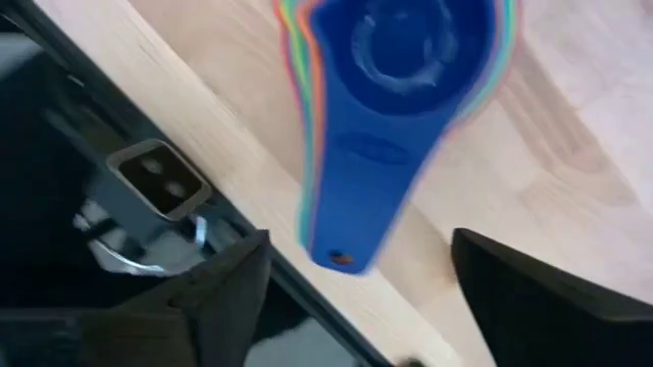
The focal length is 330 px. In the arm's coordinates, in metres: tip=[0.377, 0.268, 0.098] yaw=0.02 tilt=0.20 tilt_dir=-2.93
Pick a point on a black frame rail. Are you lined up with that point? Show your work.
Black frame rail: at (233, 220)
Going straight down, the gripper lands at: (366, 204)
Error right in the picture ≈ -0.094 m
Error up in the picture ≈ -0.051 m
Picture right, in the arm's axes = (cos(yaw), sin(yaw)) = (cos(0.02), sin(0.02)) = (1.000, 0.020)
Picture up, in the arm's axes = (-sin(yaw), cos(yaw)) = (-0.020, 1.000)
Move = error right × picture right + error up × picture up = -0.094 × (1.000, 0.020) + (-0.051) × (-0.020, 1.000) = (-0.093, -0.053) m
New position = tip + move = (0.377, 0.268) + (-0.093, -0.053) = (0.284, 0.215) m
Length of the move = √((-0.093)² + (-0.053)²) = 0.107 m
Lined up (within 0.02 m)? 0.107 ≥ 0.02, so no
